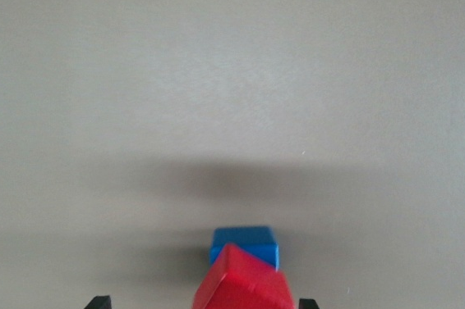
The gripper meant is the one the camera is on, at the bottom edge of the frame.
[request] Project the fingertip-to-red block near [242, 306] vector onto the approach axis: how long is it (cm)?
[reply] 1.5
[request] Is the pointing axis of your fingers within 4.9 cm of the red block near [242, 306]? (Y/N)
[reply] Y
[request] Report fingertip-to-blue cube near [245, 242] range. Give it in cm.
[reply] 8.3
